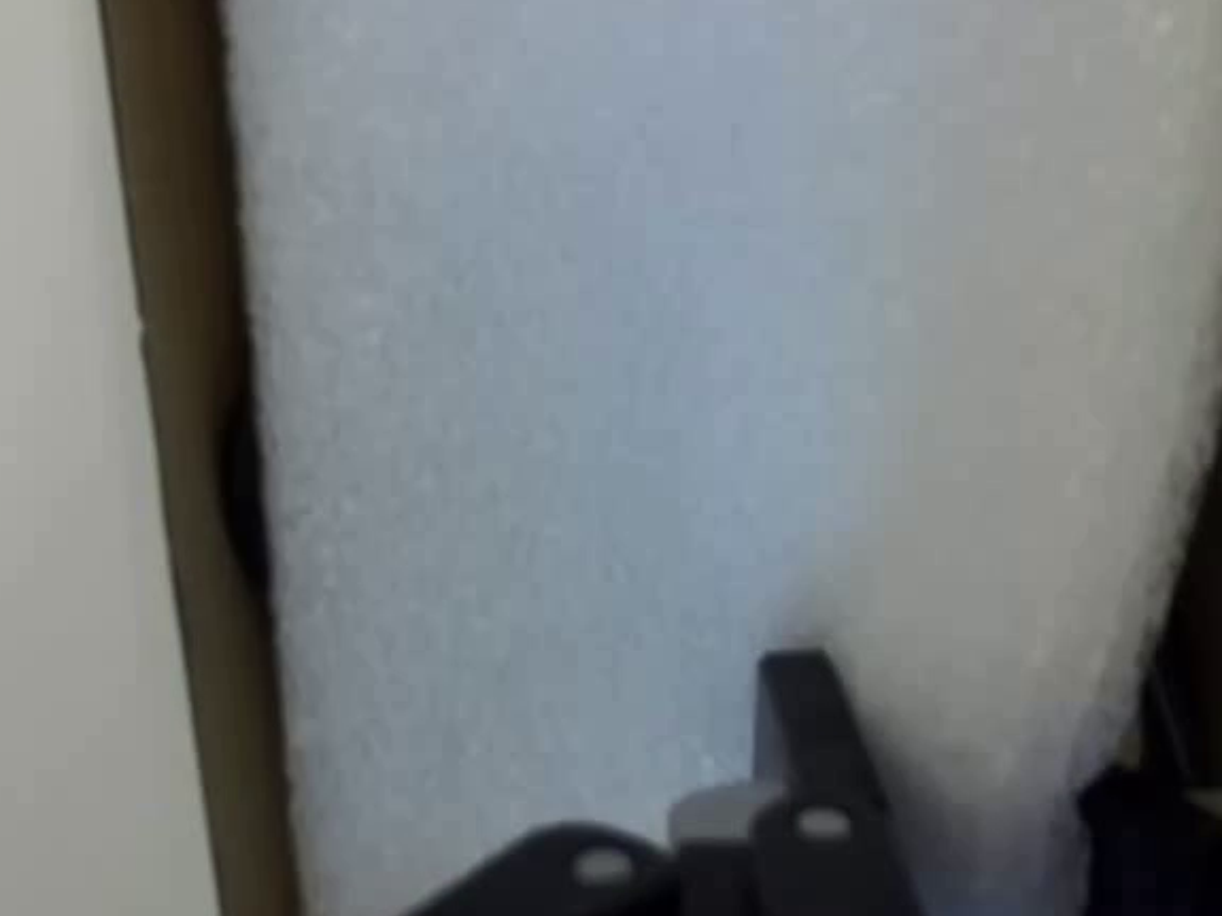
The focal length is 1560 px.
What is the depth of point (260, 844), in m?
0.23
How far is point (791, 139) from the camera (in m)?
0.18
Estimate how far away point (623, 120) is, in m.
0.19
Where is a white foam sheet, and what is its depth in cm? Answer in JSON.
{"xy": [753, 107], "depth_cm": 18.4}
